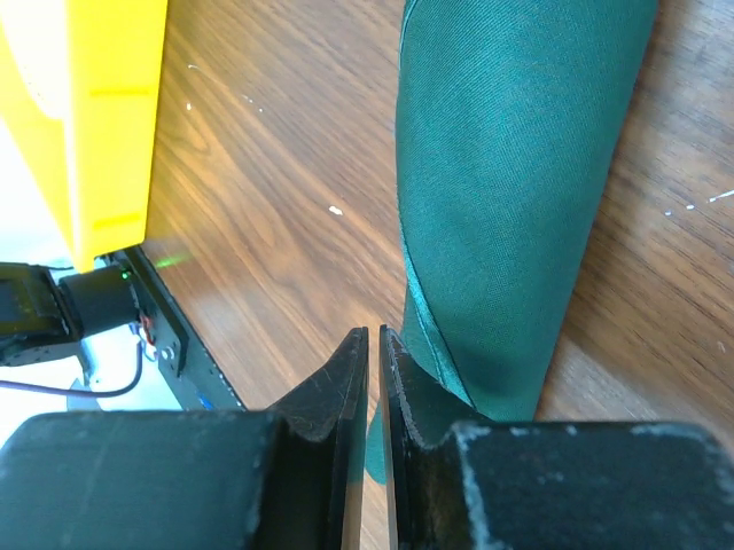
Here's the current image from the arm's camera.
Q1. Less than 15 centimeters from the camera: is that where point x=246, y=377 is? (yes/no)
A1. No.

Q2. At what distance from the camera does point x=330, y=390 appear, in centimeters? Digits only.
A2. 9.1

Q3. What's the depth of point x=438, y=224 in this frame, in centimeters? Digits only.
A3. 13.1

Q4. Tell me the distance from the viewpoint to point x=373, y=375. Report lengths in centimeters. Digits only.
A4. 23.6

Q5. Depth estimate for point x=279, y=204, please. Report lengths in centimeters. Digits only.
A5. 25.3

Q6. distance camera point x=655, y=95
Report lengths in centimeters. Digits only.
A6. 11.6

Q7. Tell me the distance between the camera and point x=118, y=251. Report lengths in centimeters. Digits only.
A7. 46.1

